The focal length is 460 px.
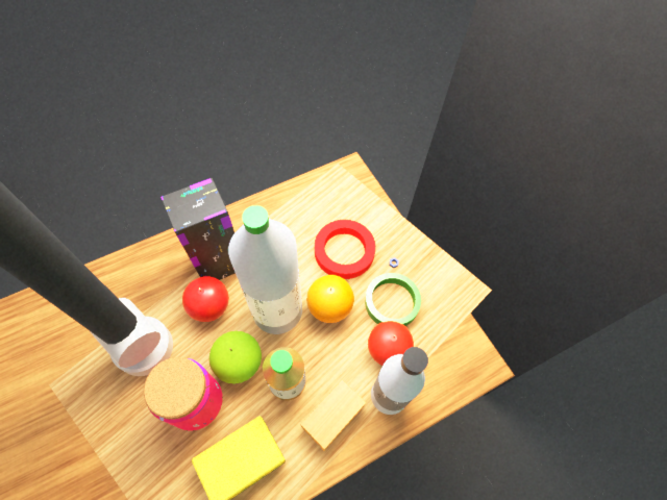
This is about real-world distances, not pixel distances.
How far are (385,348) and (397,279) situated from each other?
14.8 centimetres

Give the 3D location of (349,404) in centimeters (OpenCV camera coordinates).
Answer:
(2.5, 23.6, 69.7)

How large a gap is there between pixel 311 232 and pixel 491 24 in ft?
1.580

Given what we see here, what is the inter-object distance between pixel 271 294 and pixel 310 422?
212 millimetres

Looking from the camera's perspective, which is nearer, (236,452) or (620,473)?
(236,452)

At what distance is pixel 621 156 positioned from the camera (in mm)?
668

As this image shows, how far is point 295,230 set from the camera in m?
0.878

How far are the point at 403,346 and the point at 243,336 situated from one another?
250 millimetres

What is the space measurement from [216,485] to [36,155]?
1.772m

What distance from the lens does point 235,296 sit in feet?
2.668

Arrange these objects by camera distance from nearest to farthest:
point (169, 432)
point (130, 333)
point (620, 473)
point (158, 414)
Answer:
point (158, 414) < point (130, 333) < point (169, 432) < point (620, 473)

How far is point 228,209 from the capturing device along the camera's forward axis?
897 mm

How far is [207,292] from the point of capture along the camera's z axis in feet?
2.433

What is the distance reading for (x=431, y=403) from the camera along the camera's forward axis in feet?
2.418

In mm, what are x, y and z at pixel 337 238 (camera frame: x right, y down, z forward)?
(7, -23, 873)

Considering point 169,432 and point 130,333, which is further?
point 169,432

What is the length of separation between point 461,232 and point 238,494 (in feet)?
2.604

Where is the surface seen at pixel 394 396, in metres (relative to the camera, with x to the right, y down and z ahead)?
(0.080, 0.193, 0.605)

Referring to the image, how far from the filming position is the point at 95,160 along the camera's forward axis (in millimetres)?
1871

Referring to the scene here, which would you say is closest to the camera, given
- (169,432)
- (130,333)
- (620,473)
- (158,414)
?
(158,414)

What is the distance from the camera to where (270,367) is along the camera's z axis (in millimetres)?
643

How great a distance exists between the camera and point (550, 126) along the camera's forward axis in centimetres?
76.2

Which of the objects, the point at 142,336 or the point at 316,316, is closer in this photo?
the point at 142,336
